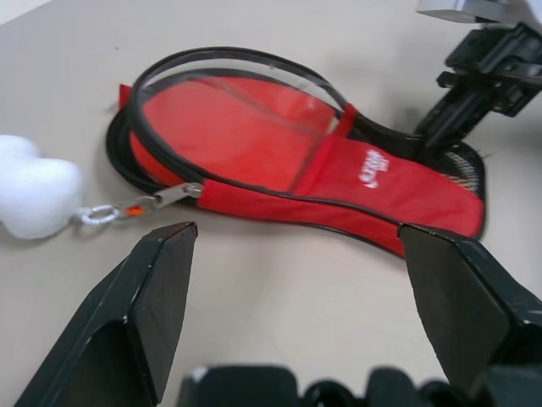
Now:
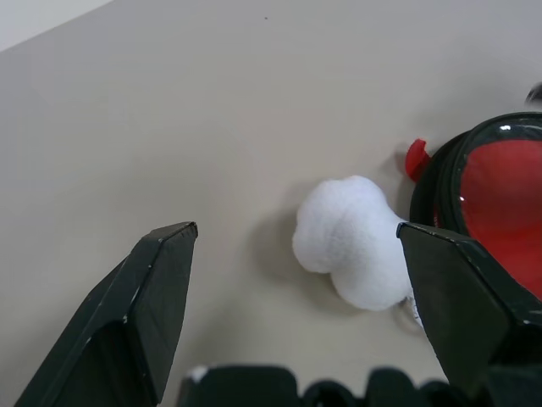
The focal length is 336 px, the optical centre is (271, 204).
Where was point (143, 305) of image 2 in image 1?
on the gripper
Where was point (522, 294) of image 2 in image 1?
on the gripper
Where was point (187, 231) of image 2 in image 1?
on the gripper
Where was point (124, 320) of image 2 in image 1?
on the gripper
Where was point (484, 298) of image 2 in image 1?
on the gripper
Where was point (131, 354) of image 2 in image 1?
on the gripper
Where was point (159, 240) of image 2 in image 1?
on the gripper
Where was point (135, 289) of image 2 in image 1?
on the gripper
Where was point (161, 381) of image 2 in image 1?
on the gripper
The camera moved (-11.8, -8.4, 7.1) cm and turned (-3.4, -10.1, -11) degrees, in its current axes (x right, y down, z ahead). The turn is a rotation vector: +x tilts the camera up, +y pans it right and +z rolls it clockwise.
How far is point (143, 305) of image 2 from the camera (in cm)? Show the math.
Match in image 1: it moves with the camera, so can't triangulate
Depth ~ 6.3 cm
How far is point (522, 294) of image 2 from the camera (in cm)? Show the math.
Match in image 1: it moves with the camera, so can't triangulate
Depth ~ 6.3 cm
